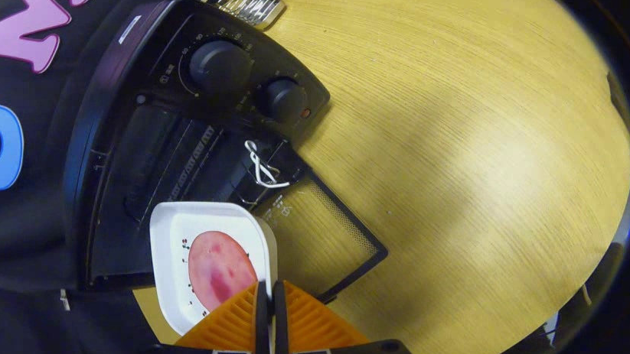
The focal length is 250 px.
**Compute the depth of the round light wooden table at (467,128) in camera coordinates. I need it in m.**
0.200m.

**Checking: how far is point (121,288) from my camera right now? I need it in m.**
0.198m.

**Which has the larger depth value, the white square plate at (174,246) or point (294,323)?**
The white square plate at (174,246).

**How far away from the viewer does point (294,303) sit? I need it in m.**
0.115m.

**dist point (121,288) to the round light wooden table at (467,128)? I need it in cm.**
41.6cm.

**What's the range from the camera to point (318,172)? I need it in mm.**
267mm.

